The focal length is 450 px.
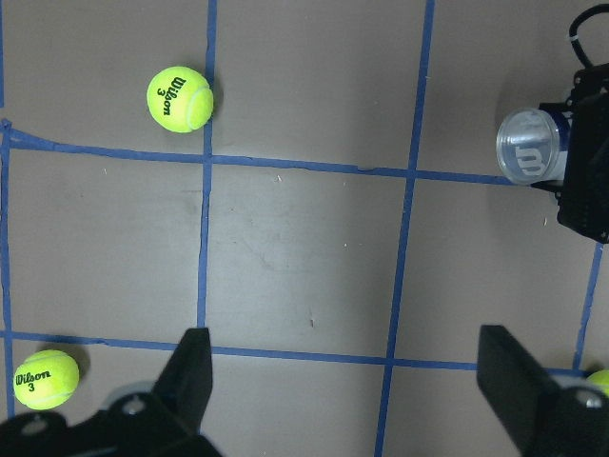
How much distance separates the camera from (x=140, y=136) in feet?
1.667

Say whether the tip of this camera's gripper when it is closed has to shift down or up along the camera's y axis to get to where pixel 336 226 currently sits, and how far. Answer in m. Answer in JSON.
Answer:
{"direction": "up", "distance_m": 0.039}

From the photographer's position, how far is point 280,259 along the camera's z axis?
53.6 cm

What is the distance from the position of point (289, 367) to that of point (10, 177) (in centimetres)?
40.0

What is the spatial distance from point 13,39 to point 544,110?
571mm

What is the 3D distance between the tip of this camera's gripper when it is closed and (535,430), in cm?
8.4

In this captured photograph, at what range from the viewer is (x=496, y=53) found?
49.7 centimetres

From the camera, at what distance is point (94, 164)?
513 millimetres

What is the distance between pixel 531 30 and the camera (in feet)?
1.618

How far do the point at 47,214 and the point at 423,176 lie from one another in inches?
17.52

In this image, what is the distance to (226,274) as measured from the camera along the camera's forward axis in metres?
0.539

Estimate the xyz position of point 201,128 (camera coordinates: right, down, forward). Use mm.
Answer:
(-126, -113, 507)

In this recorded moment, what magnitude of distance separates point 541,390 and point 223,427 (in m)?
0.545

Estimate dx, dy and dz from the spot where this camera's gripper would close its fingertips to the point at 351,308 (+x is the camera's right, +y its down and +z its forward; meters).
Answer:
(0.037, 0.063, 0.389)

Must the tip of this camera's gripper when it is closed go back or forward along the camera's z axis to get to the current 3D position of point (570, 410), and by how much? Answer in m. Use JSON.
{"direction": "back", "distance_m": 0.064}

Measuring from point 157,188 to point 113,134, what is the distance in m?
0.076

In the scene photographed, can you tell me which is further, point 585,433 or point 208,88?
point 208,88

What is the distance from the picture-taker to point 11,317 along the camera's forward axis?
545 mm

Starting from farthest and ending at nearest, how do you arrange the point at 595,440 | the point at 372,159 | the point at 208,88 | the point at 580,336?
the point at 580,336, the point at 372,159, the point at 208,88, the point at 595,440

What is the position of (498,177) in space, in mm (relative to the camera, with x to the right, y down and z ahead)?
(218, -58, 522)

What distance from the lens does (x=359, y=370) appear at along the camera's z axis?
1.847ft

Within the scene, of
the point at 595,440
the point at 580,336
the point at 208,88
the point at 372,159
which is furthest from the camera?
the point at 580,336

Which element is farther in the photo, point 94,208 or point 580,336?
point 580,336

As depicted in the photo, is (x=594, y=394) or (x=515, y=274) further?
(x=515, y=274)

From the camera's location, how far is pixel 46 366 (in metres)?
0.505

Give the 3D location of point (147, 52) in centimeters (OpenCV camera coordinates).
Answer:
(-18.3, -19.3, 49.2)

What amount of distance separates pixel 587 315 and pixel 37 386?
0.655m
